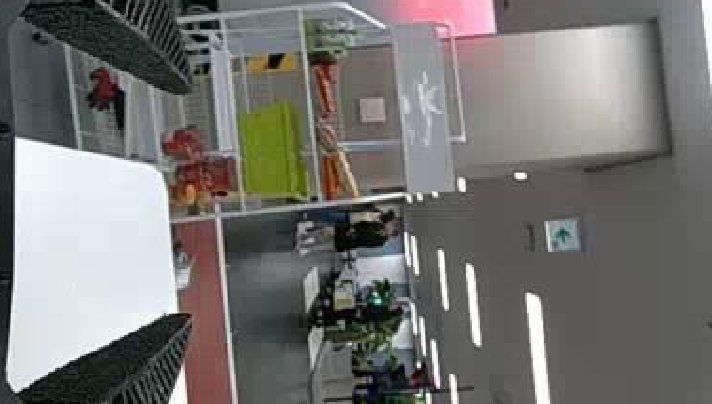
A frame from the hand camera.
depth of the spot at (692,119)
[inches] 78.3 in
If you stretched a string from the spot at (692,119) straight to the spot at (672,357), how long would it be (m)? 1.346 m
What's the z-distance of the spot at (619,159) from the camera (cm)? 230.4 cm
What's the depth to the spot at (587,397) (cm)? 327.6 cm
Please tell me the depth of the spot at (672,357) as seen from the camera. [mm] 2310 mm
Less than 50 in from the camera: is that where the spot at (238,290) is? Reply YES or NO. NO
